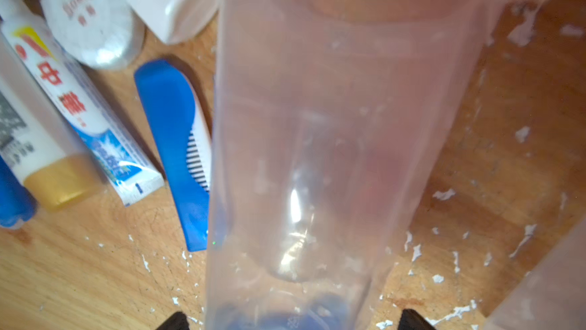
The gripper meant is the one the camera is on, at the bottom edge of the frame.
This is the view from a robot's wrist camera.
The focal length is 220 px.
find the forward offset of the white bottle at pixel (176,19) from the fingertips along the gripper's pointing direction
Around 6 centimeters to go.
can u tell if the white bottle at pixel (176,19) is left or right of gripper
Looks like left.
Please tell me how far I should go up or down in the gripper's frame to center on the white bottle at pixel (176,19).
Shift 11 centimeters up.
